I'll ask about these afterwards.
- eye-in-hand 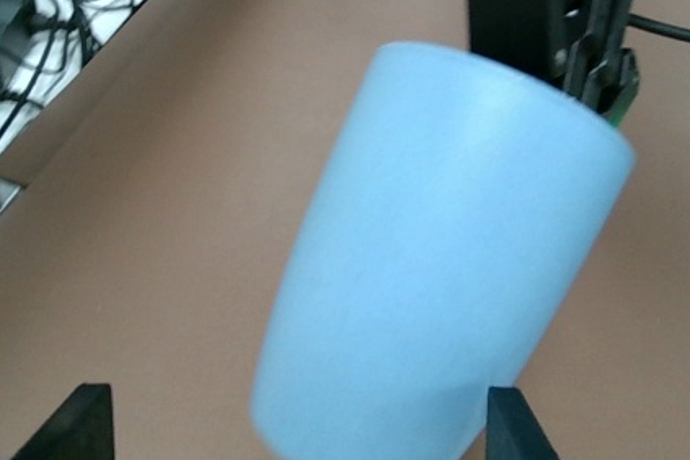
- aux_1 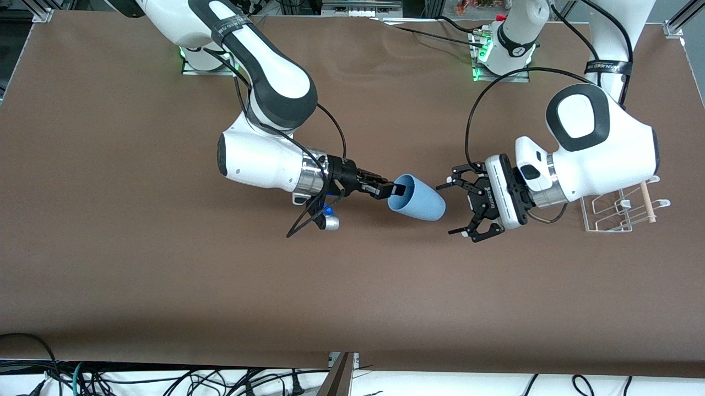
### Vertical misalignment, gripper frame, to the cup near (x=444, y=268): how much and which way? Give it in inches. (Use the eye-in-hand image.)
Around 1.3 in up, I think.

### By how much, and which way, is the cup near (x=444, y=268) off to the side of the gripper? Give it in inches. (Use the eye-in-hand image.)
For the cup near (x=444, y=268): 1.4 in right.

